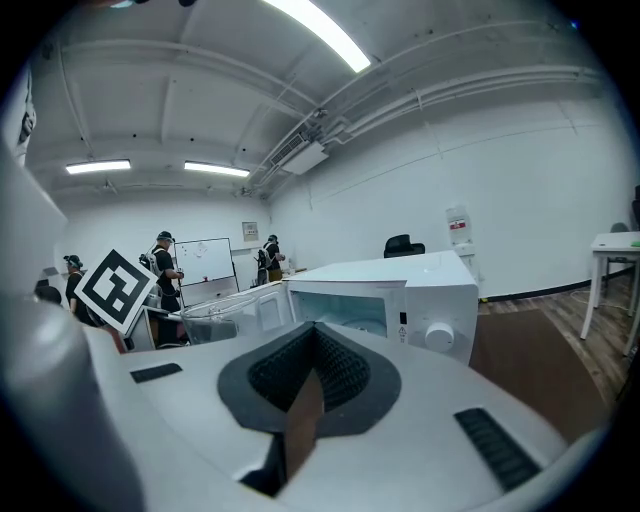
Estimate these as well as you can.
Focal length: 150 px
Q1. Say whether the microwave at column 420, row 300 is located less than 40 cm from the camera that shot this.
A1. Yep

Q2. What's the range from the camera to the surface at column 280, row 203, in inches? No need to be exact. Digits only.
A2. 163

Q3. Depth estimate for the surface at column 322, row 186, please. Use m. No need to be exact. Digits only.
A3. 3.07

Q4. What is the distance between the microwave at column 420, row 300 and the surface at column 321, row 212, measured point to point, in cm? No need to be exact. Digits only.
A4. 313

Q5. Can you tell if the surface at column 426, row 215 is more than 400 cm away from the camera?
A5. Nope

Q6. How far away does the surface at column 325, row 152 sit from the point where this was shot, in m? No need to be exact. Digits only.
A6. 2.61

